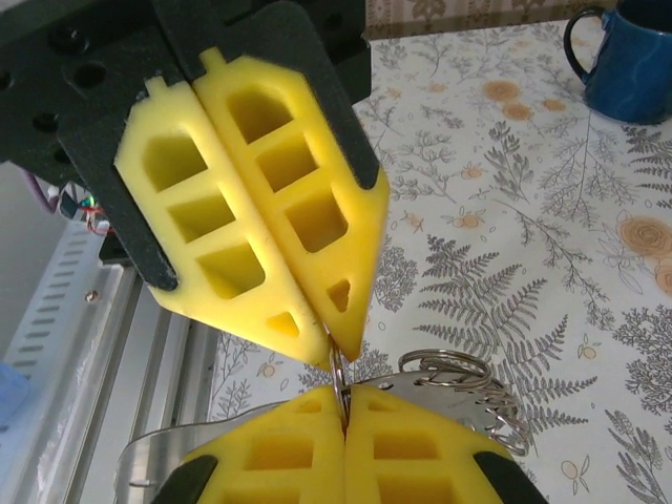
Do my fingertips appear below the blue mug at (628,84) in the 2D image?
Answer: Yes.
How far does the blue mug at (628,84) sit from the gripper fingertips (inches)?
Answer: 16.1 inches.
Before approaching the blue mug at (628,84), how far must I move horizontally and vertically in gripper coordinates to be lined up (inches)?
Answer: Right 10.1 inches, then up 2.1 inches.
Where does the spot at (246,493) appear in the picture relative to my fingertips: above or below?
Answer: Below.
